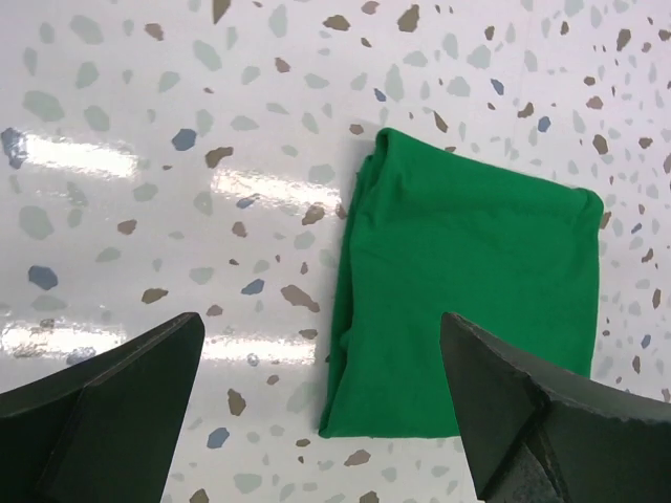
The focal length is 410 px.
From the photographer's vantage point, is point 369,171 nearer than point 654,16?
Yes

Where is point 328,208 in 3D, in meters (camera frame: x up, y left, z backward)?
(0.033, 0.010, -0.289)

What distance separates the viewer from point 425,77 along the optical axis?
1.016 ft

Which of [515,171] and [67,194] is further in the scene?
[515,171]

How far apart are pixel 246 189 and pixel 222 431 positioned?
6.40 inches

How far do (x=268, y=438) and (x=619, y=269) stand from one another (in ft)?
1.181

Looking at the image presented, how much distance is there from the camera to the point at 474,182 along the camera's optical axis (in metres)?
0.293

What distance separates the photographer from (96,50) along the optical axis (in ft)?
0.770

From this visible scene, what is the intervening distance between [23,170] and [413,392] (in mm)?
276

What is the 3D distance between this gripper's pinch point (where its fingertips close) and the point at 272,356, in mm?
147

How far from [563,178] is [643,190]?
0.353 ft

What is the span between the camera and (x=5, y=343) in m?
0.228

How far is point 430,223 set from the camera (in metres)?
0.297

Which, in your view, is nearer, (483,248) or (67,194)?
(67,194)

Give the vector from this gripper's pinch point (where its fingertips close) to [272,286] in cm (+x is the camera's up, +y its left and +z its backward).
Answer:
(0.3, 4.0, -13.1)

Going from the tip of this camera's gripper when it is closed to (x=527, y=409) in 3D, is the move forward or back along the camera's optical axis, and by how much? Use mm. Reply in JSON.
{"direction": "back", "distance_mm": 67}

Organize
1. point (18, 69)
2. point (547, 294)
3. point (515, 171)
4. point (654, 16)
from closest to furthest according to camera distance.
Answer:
point (18, 69)
point (515, 171)
point (547, 294)
point (654, 16)

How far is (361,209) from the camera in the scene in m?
0.278

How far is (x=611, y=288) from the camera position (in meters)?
0.394

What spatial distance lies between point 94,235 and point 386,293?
0.605ft

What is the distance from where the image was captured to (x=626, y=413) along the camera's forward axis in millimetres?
62

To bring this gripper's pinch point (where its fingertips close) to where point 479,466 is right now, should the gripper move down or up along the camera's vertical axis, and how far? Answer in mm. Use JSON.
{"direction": "down", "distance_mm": 32}

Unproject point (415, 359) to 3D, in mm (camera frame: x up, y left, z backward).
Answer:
(-73, -51, -285)

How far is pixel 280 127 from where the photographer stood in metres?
0.274

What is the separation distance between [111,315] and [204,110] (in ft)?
0.457

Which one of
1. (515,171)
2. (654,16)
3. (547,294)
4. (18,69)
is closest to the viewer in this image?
(18,69)

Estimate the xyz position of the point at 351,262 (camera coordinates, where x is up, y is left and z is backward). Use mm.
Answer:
(-5, -6, -275)
